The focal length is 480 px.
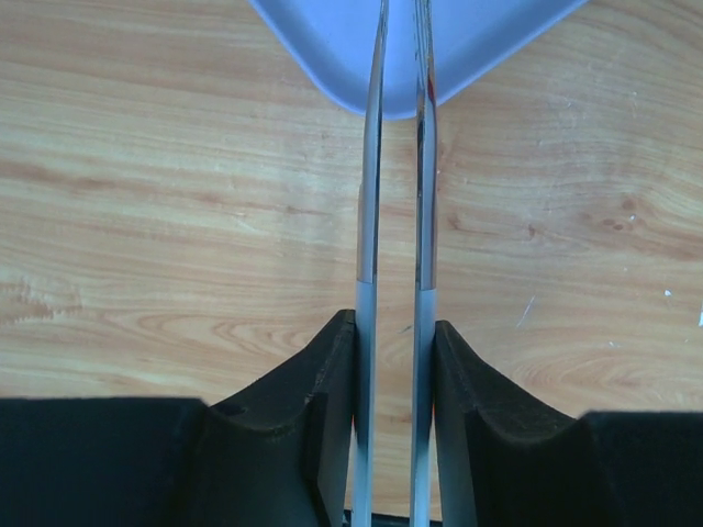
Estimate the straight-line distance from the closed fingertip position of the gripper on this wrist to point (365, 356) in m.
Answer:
0.02

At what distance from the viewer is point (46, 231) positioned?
250 mm

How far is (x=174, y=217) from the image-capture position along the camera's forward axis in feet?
0.78

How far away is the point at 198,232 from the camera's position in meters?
0.24

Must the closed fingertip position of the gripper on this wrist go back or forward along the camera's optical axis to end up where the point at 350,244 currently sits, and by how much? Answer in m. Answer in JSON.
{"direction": "forward", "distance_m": 0.083}

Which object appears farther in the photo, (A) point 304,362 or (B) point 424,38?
(B) point 424,38

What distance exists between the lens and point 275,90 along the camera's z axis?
0.20m

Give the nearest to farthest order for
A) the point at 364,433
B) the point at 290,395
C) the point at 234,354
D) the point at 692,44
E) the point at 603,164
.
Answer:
the point at 290,395 → the point at 364,433 → the point at 692,44 → the point at 603,164 → the point at 234,354

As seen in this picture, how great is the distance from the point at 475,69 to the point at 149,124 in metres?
0.14

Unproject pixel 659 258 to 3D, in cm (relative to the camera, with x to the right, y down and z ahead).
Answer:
(14.8, -0.2, 21.4)

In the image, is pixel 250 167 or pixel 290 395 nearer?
pixel 290 395

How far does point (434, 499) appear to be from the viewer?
13.32 inches

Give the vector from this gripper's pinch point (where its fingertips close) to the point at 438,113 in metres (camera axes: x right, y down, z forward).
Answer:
(0.022, -0.081, 0.044)

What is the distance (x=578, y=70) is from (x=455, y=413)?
0.15m

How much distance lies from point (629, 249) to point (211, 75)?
0.662 feet

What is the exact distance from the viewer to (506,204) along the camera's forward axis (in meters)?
0.21

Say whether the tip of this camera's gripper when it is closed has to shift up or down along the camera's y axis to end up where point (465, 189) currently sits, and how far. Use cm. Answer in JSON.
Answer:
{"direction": "up", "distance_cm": 5.3}

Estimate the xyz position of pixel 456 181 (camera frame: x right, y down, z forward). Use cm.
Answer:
(4.7, -3.6, 20.7)

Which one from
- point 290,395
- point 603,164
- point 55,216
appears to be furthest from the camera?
point 55,216

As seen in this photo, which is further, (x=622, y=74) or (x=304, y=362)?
(x=622, y=74)

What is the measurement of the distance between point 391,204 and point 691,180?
13.2 centimetres

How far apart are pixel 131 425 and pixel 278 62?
180 mm

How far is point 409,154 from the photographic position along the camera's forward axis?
203mm

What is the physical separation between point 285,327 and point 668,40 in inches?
8.64

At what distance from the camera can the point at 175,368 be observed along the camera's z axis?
0.966 feet

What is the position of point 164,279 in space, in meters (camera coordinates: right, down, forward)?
(-0.097, 0.008, 0.258)

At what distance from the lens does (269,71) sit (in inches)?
7.58
